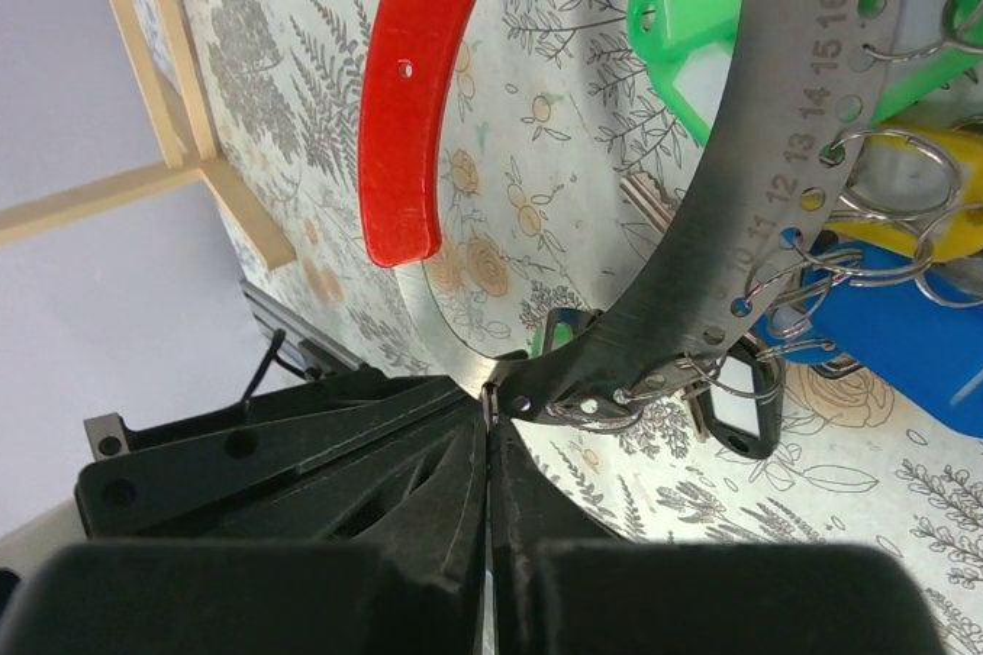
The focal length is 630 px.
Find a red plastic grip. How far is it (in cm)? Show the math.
Pixel: (396, 152)
Edges: (360, 124), (439, 135)
Span in the image = √((439 − 360)² + (135 − 124)²) = 80 px
Physical span ≈ 1.7 cm
Depth = focal length × physical span ÷ span in the image = 630 × 1.7 ÷ 80 = 13.4 cm
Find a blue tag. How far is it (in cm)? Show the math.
Pixel: (960, 358)
Edges: (911, 398), (971, 309)
Span in the image = √((971 − 911)² + (398 − 309)²) = 107 px
Physical span ≈ 1.9 cm
Depth = focal length × physical span ÷ span in the image = 630 × 1.9 ÷ 107 = 11.2 cm
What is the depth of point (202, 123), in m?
0.508
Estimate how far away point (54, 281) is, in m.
0.632
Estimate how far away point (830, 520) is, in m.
0.173
